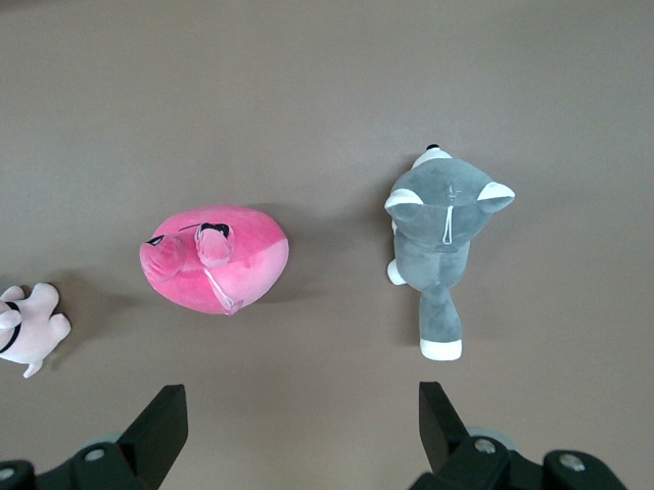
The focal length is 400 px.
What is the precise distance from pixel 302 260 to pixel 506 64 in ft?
1.332

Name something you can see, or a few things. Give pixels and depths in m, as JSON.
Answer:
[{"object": "small pale-pink-and-white plush animal", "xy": [29, 329], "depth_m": 0.575}, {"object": "grey-and-white plush husky", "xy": [441, 237], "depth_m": 0.455}]

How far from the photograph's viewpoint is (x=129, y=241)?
61.8 centimetres

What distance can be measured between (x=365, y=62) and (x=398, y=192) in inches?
9.37

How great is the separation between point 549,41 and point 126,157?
2.087 ft

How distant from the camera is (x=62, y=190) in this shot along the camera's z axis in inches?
24.04

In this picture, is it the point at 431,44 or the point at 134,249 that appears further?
the point at 134,249

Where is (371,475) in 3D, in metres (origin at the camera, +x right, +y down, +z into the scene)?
(0.070, 0.383, 0.657)

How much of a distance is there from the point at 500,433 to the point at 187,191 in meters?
0.626

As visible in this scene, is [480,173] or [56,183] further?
[56,183]

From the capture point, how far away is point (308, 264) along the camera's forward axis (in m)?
0.610

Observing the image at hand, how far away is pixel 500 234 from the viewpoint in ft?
1.930

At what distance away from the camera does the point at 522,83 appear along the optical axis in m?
0.555

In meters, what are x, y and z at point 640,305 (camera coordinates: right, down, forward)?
(0.471, 0.090, 0.593)

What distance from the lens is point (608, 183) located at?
0.570m

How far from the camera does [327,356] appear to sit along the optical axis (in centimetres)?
63.0

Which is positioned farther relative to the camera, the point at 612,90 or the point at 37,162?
the point at 37,162

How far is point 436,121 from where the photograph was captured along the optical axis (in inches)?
22.40
